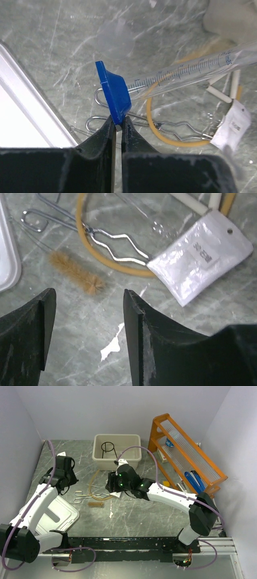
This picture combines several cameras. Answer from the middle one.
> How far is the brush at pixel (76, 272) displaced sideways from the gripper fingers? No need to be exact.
2 centimeters to the left
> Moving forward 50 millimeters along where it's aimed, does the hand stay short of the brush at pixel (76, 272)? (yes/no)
yes
